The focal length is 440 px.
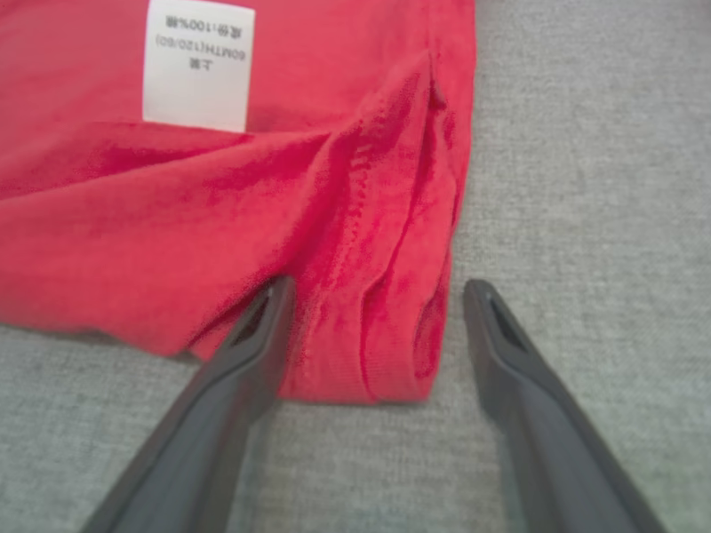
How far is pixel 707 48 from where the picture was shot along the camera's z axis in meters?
0.140

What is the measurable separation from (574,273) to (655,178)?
4.0 cm

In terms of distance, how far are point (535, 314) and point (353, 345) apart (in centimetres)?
4.0

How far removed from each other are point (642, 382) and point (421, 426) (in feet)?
0.147

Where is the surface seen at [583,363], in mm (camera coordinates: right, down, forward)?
(47, 20, 86)

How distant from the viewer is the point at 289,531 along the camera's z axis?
7.9cm

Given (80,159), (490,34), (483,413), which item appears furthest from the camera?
(490,34)

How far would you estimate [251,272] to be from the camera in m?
0.101

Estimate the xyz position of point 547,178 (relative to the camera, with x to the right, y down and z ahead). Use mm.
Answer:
(52, -24, 115)

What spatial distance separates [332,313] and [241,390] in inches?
1.02

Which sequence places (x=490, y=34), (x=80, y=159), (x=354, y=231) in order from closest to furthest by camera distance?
(x=354, y=231) → (x=80, y=159) → (x=490, y=34)

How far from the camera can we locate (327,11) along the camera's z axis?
18.4cm

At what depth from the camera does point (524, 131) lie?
0.126 metres

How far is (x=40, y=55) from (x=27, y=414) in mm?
165

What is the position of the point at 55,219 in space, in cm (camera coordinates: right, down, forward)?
(-7.5, -1.2, 11.2)

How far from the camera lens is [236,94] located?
0.120 metres

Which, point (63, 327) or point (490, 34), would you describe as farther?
point (490, 34)

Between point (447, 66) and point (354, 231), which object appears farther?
point (447, 66)

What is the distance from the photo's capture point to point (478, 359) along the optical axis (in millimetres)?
85

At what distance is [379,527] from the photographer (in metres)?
0.077

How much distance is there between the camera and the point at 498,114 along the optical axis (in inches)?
5.23

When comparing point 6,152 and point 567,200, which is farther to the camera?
point 6,152

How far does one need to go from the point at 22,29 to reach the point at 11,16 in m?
0.030
